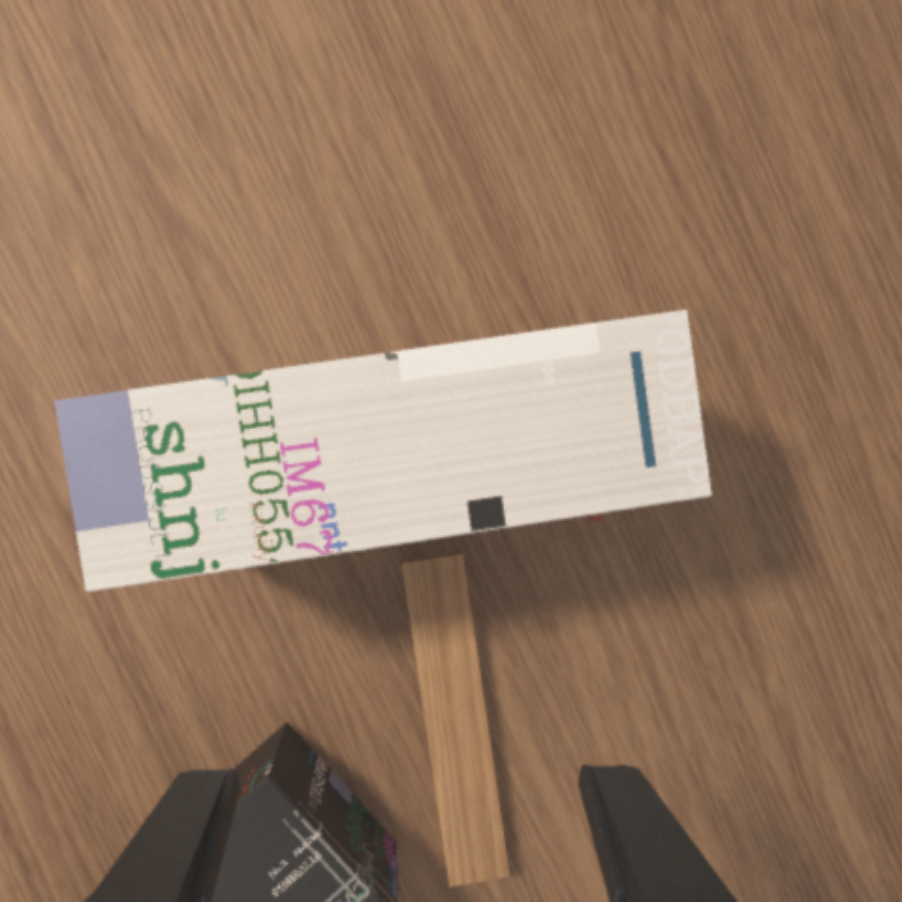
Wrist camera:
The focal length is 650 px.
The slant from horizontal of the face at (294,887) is 0 degrees.
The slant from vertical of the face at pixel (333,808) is 0 degrees.
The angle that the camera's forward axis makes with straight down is 6 degrees.
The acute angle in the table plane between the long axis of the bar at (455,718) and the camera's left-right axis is 82 degrees.
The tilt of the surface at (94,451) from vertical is 90 degrees.
